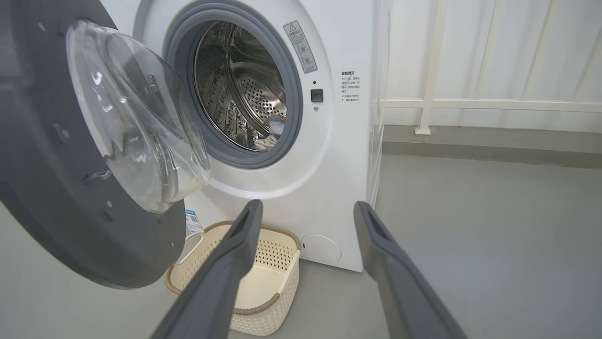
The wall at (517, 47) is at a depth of 89.3 cm.
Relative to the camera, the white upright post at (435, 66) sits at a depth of 95.9 cm.
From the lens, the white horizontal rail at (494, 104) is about 99.0 cm away.
